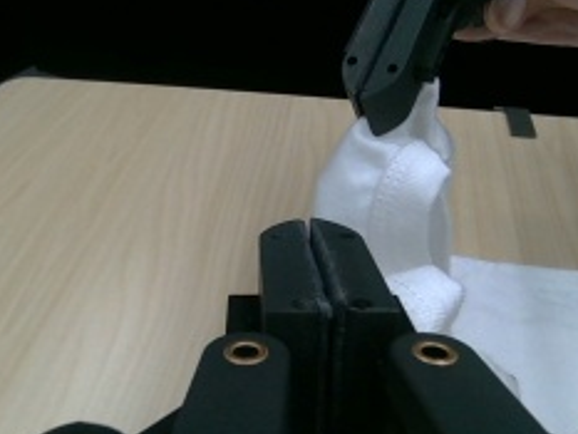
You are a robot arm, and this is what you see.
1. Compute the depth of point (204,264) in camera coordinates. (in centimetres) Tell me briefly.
Along the camera's viewing axis, point (204,264) is 36.3 cm out.
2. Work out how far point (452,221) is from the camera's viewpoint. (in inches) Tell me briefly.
The z-distance from the camera to point (452,221) is 15.6 in.
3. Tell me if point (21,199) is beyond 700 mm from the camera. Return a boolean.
False
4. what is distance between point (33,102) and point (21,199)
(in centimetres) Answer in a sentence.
In the real scene, point (33,102) and point (21,199) are separated by 15.3 cm, point to point.
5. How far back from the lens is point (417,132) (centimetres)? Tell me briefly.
The depth of point (417,132) is 17.5 cm.
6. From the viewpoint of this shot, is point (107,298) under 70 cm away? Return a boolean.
True
